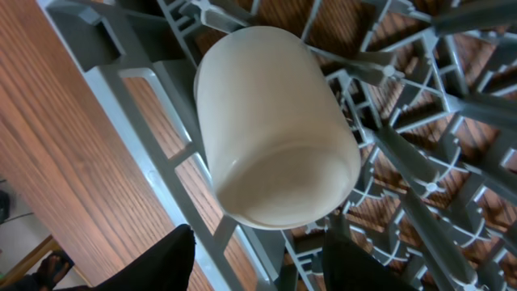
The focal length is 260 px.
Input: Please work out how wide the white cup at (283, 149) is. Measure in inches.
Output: ~2.3 in
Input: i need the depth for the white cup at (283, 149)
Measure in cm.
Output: ~9.5 cm
